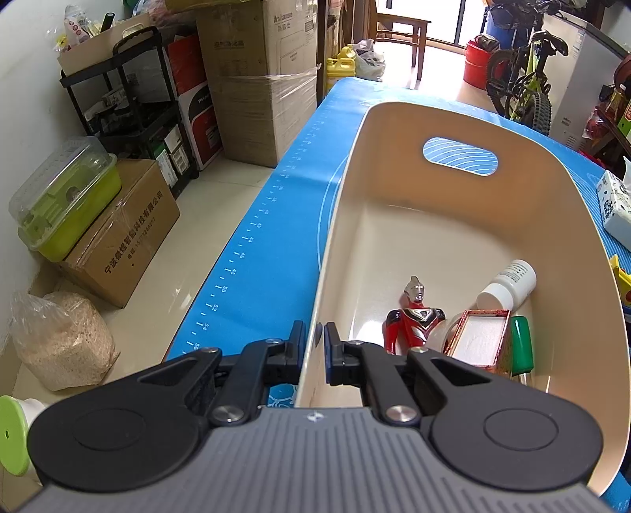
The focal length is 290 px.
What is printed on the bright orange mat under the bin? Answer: The mat under the bin is blue, not orange, and it has white markings printed on it.
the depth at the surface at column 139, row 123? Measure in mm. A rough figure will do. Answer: around 670 mm
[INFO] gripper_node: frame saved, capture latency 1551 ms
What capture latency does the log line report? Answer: 1551 ms
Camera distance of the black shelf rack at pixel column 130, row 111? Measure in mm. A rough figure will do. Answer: around 675 mm
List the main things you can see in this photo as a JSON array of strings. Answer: ["robot gripper", "cream plastic bin", "red and silver toy figure", "white bottle", "blue mat", "cardboard boxes", "black shelf rack", "bicycle", "wooden chair", "red bucket", "clear plastic bag", "green container with clear lid"]
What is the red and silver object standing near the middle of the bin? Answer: A toy action figure
